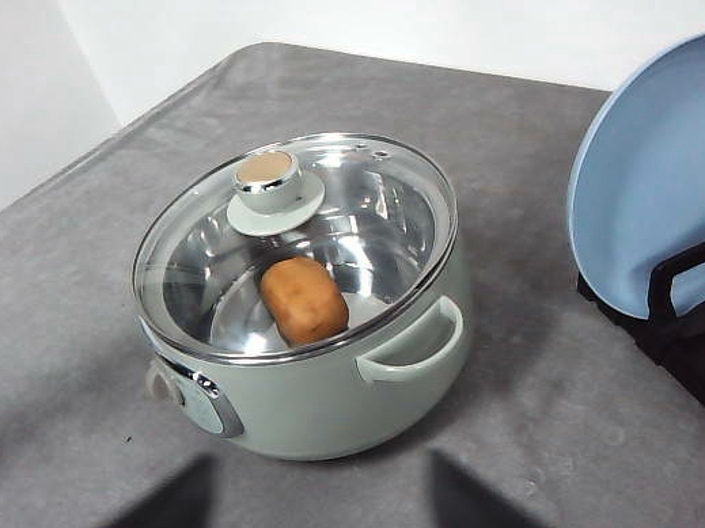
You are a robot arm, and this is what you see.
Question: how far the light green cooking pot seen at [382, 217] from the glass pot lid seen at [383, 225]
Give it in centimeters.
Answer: 0.8

